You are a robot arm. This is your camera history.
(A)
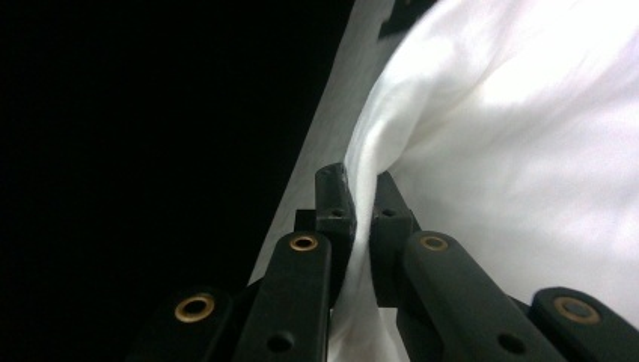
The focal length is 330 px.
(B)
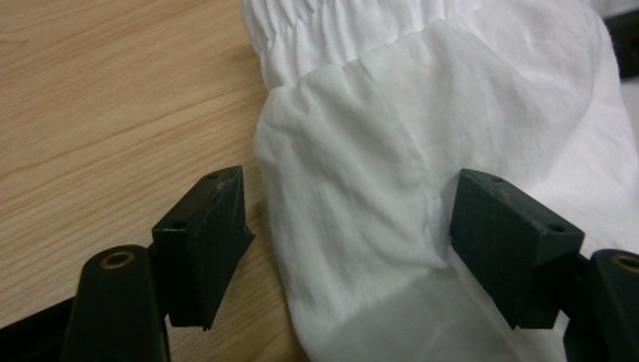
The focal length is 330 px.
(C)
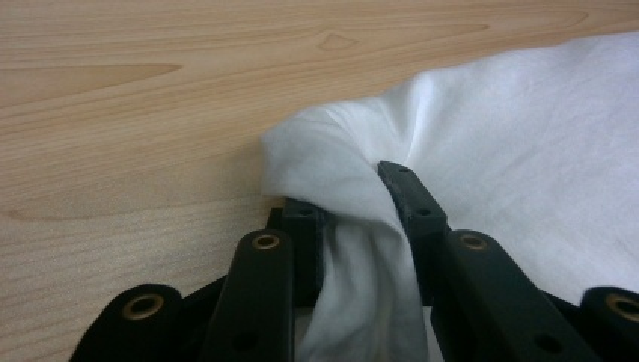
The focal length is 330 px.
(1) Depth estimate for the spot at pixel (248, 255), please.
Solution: 6.8 cm
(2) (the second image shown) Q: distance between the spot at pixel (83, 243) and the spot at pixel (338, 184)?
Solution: 8.3 cm
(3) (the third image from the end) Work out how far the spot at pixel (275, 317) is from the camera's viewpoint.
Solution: 5.4 cm
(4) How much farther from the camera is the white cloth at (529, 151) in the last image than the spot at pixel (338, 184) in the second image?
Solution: 3.3 cm
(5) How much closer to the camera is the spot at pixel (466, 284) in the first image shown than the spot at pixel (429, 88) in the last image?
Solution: 7.1 cm
